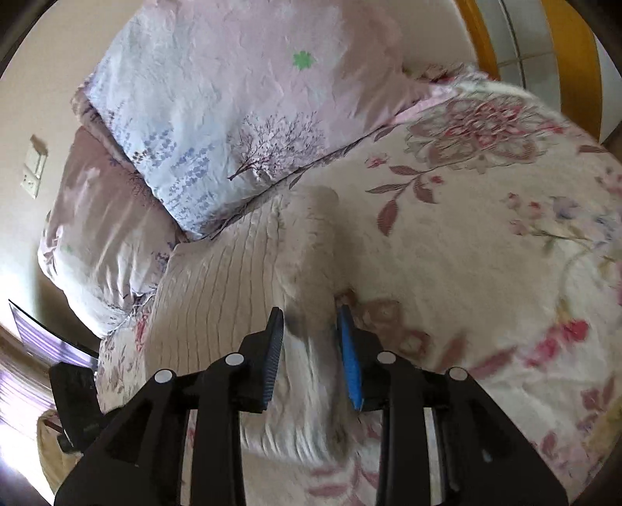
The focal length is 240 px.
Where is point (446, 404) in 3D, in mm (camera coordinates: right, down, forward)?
(45, 50, 58)

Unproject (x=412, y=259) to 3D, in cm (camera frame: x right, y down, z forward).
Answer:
(7.2, 0.4, 15.8)

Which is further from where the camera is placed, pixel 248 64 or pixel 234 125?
pixel 234 125

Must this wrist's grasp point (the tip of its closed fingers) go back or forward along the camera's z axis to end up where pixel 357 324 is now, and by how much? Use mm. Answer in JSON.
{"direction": "forward", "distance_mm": 25}

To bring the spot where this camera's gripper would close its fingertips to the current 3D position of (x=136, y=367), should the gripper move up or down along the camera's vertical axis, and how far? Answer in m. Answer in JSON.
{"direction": "down", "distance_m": 0.166}

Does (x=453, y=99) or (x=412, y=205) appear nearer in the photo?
(x=412, y=205)

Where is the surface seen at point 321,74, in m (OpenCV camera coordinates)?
(0.012, -0.195, 0.208)

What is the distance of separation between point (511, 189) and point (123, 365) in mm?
655

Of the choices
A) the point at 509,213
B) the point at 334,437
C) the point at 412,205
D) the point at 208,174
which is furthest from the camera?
the point at 208,174

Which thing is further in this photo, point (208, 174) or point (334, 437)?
point (208, 174)

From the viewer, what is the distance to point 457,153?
184 mm

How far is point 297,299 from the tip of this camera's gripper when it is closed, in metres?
0.02

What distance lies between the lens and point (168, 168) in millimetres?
280

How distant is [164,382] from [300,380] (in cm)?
7.7

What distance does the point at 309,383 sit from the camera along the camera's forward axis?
116 millimetres

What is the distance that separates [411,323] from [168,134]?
342 mm

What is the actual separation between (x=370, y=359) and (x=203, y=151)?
296 millimetres

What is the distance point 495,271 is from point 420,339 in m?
0.07

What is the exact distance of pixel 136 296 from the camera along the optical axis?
0.41 metres

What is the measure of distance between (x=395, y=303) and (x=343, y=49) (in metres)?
0.26

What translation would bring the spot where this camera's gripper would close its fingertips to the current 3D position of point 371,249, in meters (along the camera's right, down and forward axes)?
(0.047, -0.040, 0.054)

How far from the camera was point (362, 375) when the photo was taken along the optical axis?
76 millimetres

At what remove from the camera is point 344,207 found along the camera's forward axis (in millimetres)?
229

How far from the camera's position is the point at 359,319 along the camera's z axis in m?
0.16

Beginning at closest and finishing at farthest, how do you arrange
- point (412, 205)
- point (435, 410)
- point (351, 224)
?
point (435, 410) → point (412, 205) → point (351, 224)

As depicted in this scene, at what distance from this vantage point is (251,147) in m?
0.27

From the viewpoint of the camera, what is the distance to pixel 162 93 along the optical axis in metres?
0.21
